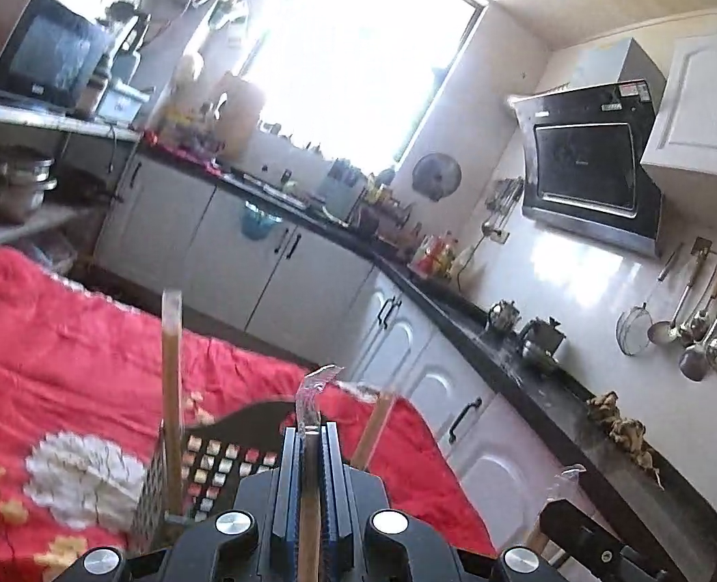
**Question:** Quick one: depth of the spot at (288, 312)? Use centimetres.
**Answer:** 202.2

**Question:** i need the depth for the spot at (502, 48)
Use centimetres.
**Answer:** 242.3

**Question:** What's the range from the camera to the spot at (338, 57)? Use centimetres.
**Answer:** 234.2

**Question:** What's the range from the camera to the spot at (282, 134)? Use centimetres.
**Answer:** 234.2

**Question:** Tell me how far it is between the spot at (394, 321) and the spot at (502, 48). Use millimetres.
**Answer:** 2163

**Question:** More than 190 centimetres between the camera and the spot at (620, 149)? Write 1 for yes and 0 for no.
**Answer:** 0

